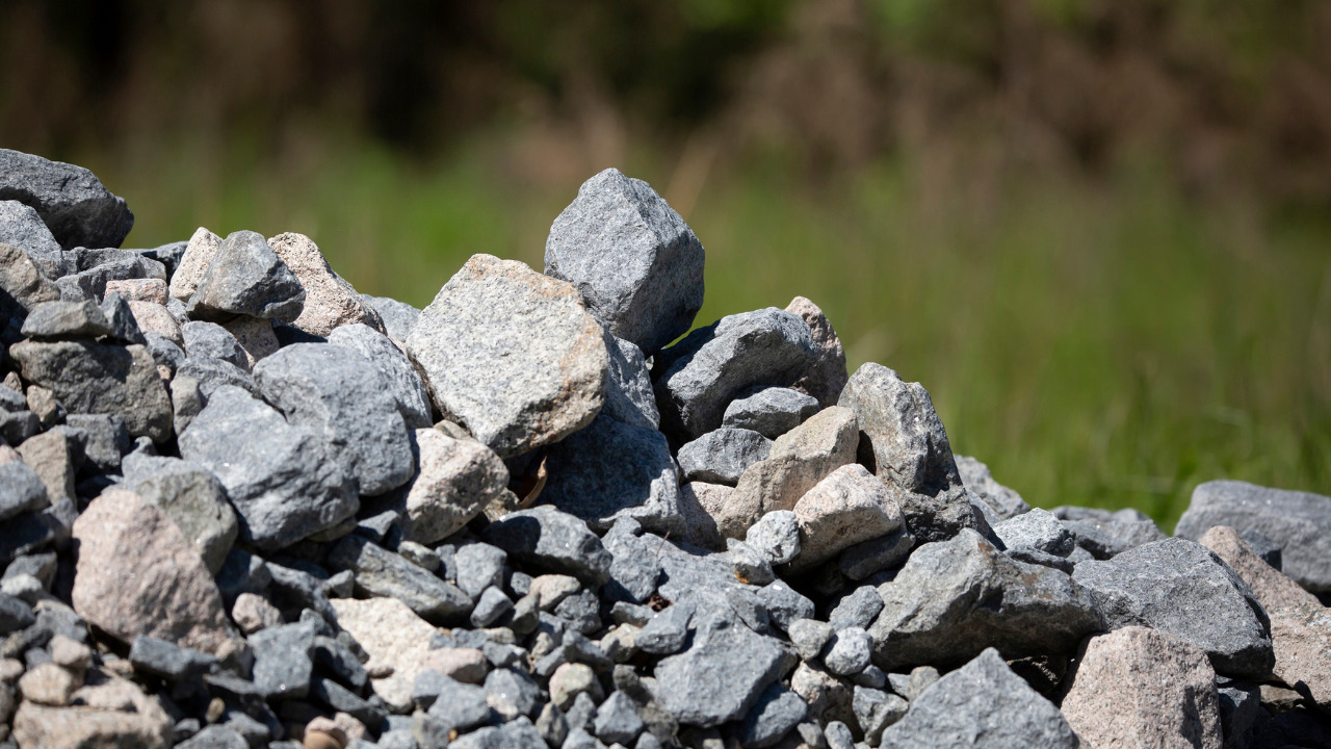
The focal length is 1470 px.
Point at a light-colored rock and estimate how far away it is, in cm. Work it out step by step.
Position in the image: (510, 356)
Opposite edges: (441, 289), (584, 425)
Size in the image = sqrt((584 - 441)^2 + (425 - 289)^2) = 197 px
Actual size: about 8.0 cm
Depth = focal length * actual size / size in the image = 1470 * 8.0 / 197 = 59.7 cm
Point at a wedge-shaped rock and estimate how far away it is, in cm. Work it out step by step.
Position in the image: (979, 607)
Opposite edges: (883, 610), (1093, 603)
Size in the image = sqrt((1093 - 883)^2 + (610 - 603)^2) = 210 px
Actual size: about 8.3 cm
Depth = focal length * actual size / size in the image = 1470 * 8.3 / 210 = 58.1 cm
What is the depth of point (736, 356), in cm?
64.7
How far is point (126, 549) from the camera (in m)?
0.48
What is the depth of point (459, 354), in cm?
60.7
